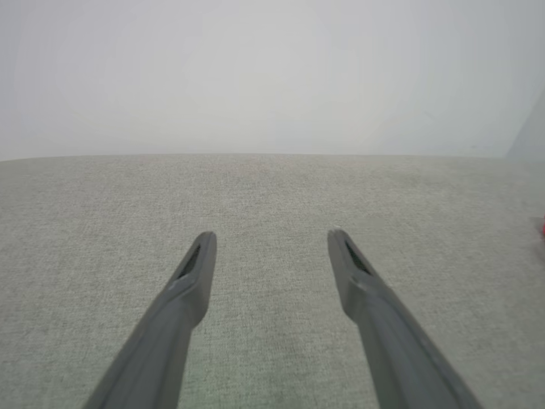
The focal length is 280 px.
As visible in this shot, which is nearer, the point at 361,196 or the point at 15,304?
the point at 15,304

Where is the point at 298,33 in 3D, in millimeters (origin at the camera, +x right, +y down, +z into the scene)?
(41, -276, 440)

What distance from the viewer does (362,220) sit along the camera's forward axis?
243mm

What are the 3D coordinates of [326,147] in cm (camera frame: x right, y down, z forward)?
(10.9, -11.7, 57.1)

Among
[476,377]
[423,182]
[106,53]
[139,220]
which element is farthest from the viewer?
[106,53]

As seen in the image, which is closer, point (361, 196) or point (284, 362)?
point (284, 362)

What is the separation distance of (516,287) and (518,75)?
1.953ft

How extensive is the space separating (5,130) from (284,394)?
59.7 centimetres

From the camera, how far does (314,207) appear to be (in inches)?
10.06

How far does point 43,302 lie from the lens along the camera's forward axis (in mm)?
168

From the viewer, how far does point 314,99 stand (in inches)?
20.16

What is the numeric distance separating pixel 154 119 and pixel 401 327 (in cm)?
51.3

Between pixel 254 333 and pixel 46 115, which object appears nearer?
pixel 254 333

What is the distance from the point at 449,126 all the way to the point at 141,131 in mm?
628

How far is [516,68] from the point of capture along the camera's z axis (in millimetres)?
543

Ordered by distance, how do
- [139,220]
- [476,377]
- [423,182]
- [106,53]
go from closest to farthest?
1. [476,377]
2. [139,220]
3. [423,182]
4. [106,53]

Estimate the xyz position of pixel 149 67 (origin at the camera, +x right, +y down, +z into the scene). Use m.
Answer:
(-0.198, -0.220, 0.439)

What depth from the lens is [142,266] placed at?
0.193 metres

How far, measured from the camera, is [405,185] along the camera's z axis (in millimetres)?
300

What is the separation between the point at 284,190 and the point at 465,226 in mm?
166

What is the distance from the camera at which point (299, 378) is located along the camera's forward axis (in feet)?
0.466

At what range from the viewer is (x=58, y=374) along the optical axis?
0.138 metres

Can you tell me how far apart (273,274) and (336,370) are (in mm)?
67
